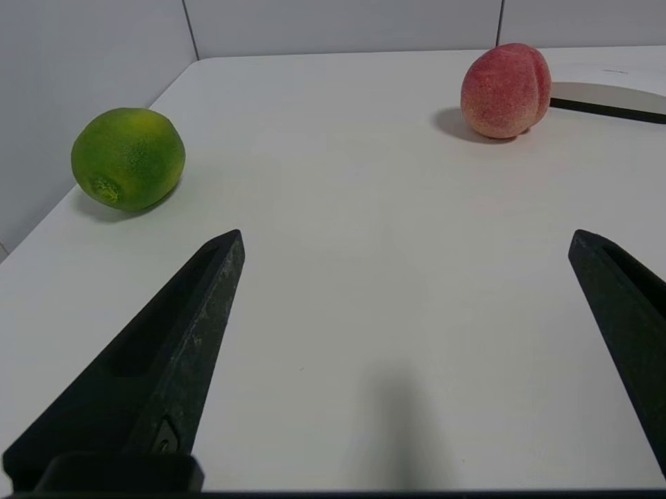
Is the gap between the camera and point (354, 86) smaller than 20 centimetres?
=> no
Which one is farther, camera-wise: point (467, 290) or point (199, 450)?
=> point (467, 290)
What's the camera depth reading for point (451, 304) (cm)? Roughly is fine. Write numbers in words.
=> twenty-six centimetres
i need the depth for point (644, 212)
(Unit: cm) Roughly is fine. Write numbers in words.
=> thirty centimetres
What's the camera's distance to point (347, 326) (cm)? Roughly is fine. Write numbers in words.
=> twenty-six centimetres
